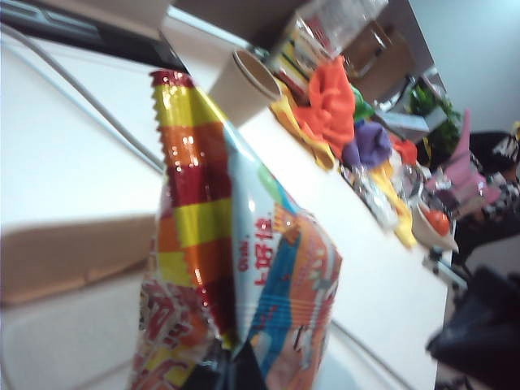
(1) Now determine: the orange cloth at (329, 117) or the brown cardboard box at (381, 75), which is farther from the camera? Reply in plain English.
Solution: Between the orange cloth at (329, 117) and the brown cardboard box at (381, 75), the greater distance from the camera belongs to the brown cardboard box.
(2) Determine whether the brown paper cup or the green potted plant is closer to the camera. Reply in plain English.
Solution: Comparing the brown paper cup and the green potted plant, the smaller distance from the camera belongs to the brown paper cup.
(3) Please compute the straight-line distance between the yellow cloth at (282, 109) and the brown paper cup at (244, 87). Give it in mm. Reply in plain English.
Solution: The distance separating the yellow cloth at (282, 109) and the brown paper cup at (244, 87) is roughly 276 millimetres.
